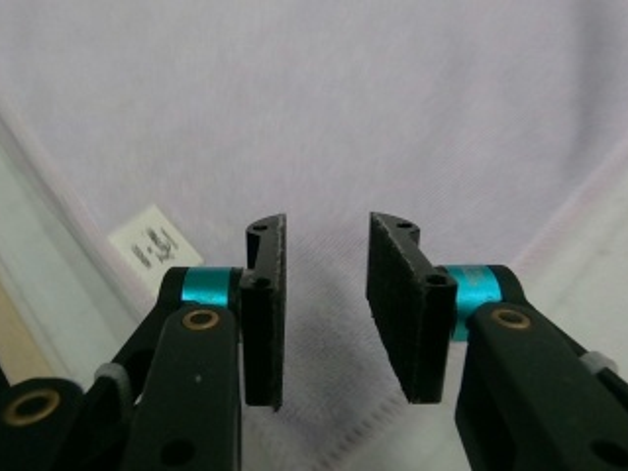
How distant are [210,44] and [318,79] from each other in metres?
0.06

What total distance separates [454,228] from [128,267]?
10.9 cm

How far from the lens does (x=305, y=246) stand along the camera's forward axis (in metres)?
0.14

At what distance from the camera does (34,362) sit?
121mm

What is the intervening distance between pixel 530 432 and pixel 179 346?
0.04m

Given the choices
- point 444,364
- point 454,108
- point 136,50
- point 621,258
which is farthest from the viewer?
point 136,50

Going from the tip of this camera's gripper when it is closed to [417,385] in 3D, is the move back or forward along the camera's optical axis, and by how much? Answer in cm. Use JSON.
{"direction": "back", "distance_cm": 3.6}

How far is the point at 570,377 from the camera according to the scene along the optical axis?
2.22 inches

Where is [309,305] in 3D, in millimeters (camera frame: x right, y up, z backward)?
(-2, -21, -130)

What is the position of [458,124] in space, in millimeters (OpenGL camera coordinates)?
(56, 43, -171)

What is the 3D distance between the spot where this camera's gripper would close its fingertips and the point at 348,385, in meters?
0.04

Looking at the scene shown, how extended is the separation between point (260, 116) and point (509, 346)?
0.14 meters

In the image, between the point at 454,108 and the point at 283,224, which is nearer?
the point at 283,224

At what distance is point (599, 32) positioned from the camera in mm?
199

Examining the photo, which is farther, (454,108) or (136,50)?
(136,50)

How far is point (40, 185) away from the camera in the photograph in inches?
6.21

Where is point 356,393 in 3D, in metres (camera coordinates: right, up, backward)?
(0.011, -0.043, -0.117)

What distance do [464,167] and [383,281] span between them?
0.09 metres

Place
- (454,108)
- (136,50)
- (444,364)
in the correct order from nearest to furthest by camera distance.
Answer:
(444,364)
(454,108)
(136,50)

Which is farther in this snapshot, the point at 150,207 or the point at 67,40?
the point at 67,40

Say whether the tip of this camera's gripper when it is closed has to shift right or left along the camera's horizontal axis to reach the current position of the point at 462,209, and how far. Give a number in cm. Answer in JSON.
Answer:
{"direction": "right", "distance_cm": 4.9}

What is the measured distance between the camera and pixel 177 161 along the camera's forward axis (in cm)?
16.1

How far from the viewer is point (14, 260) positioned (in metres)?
0.14

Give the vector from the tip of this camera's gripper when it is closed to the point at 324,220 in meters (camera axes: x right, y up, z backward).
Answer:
(0.003, 0.011, -0.034)

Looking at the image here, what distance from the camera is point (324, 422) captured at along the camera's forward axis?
0.369ft

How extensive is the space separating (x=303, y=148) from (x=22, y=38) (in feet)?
0.56

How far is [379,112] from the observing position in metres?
0.17
